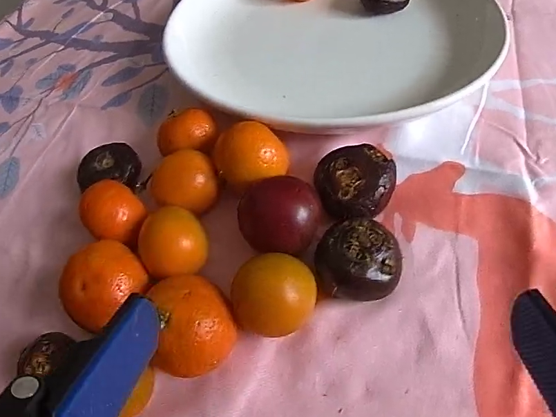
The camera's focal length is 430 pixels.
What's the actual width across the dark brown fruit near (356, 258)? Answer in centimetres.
3.8 centimetres
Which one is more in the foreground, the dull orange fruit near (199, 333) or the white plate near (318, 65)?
the dull orange fruit
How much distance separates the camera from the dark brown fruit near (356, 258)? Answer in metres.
0.179 metres
